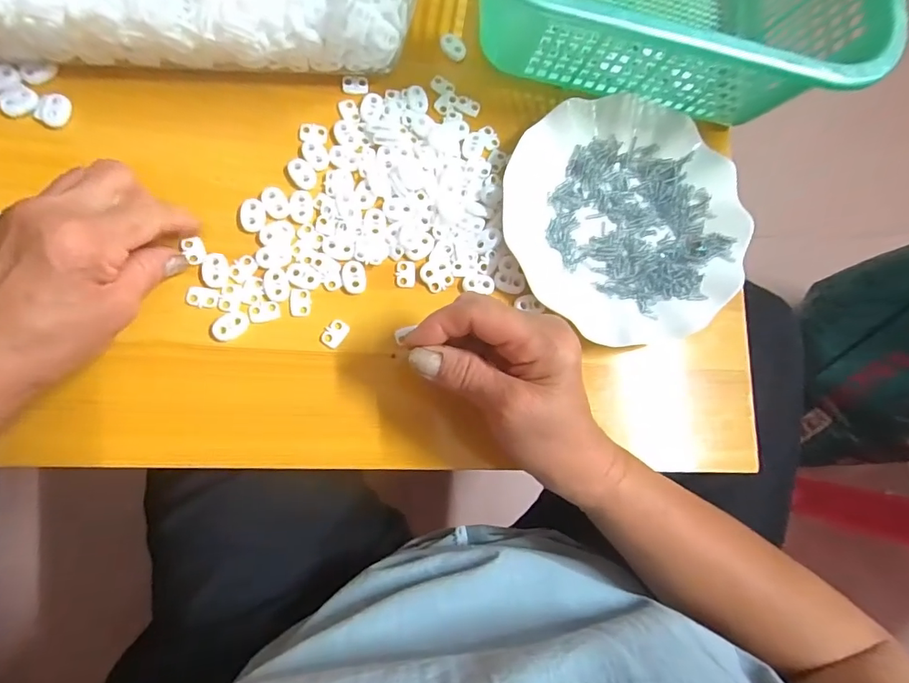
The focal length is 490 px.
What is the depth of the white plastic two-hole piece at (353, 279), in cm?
33.0
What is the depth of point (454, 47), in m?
0.371
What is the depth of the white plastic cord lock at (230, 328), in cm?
31.3
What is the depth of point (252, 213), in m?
0.323
